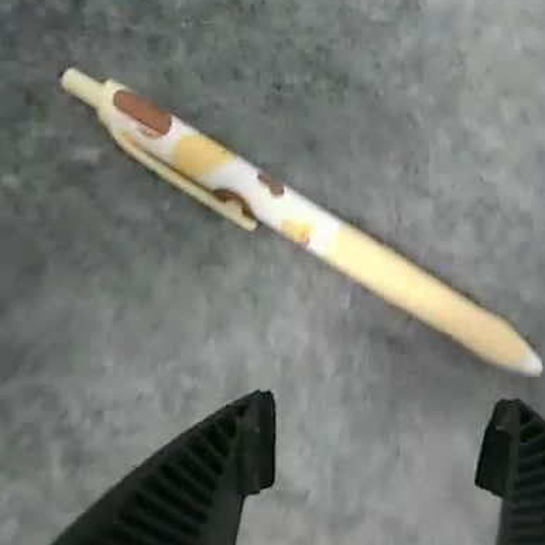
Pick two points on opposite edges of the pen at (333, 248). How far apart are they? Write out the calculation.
True size ≈ 15.6 cm
Endpoints: (59, 80), (538, 375)
Size in pixels = √((538 − 59)² + (375 − 80)²) = 563 px
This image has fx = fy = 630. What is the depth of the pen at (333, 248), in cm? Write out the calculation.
Distance from the camera = focal length × true size / size in pixels = 630 × 15.6 / 563 = 17.5 cm
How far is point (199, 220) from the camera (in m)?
0.177
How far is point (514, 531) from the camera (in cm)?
9.2
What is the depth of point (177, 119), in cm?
17.5
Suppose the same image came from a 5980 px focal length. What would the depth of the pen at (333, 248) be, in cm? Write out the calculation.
Distance from the camera = focal length × true size / size in pixels = 5980 × 15.6 / 563 = 165.7 cm
